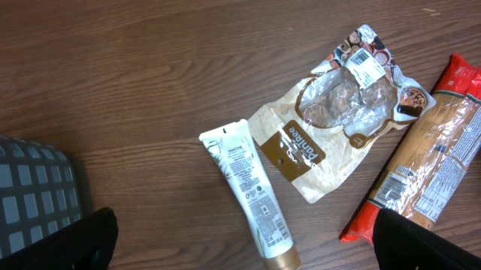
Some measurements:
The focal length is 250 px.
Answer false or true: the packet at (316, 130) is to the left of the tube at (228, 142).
False.
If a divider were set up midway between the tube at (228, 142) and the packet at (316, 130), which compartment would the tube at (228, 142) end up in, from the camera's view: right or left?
Left.
